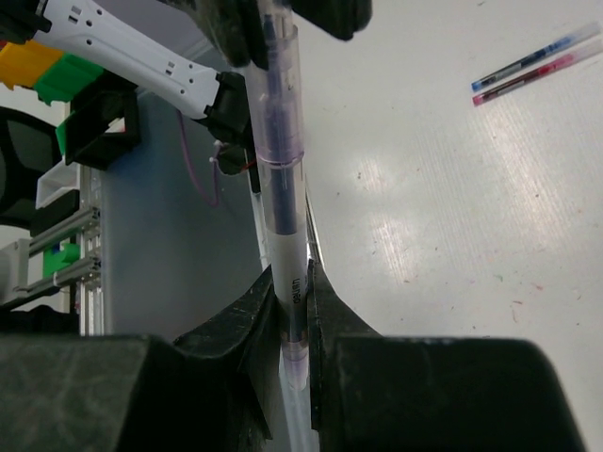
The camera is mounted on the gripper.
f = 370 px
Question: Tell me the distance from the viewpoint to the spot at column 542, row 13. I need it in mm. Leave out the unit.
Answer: 454

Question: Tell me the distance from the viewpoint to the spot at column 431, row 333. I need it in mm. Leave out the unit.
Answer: 446

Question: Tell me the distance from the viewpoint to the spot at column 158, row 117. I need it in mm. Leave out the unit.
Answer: 799

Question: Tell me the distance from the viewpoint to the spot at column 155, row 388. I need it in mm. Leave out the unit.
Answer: 32

